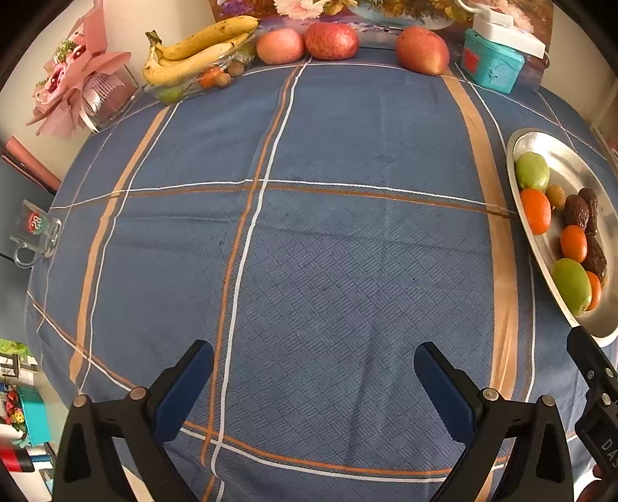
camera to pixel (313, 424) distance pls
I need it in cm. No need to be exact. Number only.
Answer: 12
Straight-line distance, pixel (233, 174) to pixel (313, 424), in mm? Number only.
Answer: 211
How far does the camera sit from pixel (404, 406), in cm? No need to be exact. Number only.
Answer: 12
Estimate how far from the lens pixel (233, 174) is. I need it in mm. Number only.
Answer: 207
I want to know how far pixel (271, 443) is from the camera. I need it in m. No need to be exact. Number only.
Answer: 0.12
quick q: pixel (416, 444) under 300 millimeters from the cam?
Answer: Yes.
